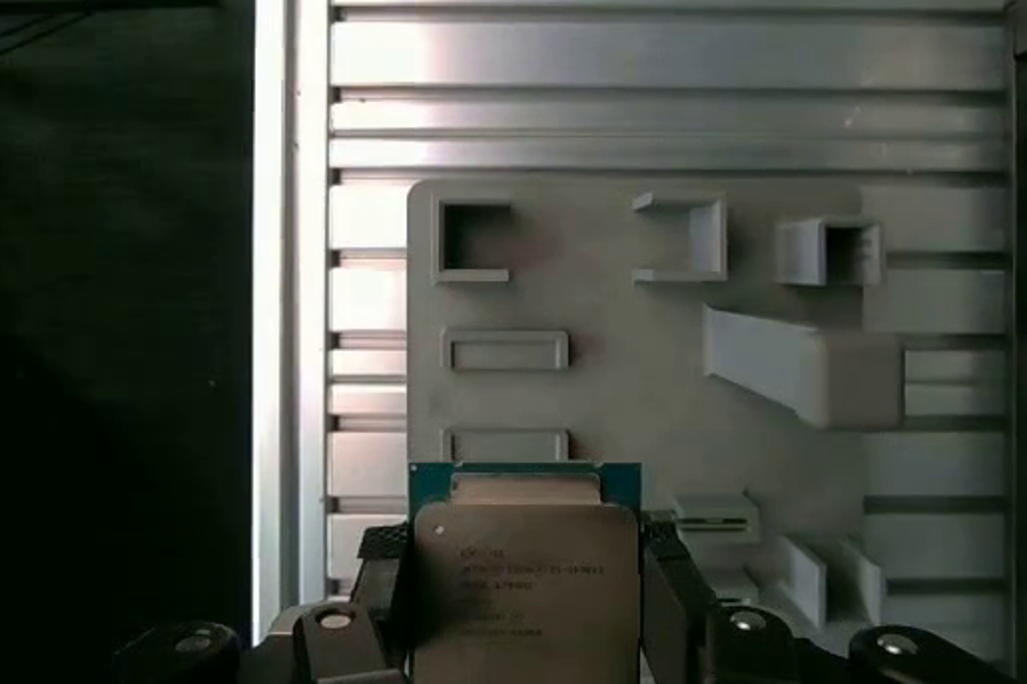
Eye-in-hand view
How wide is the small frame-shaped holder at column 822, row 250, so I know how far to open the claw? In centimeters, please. 4.5 centimeters.
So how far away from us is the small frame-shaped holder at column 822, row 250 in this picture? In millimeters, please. 338 millimeters.
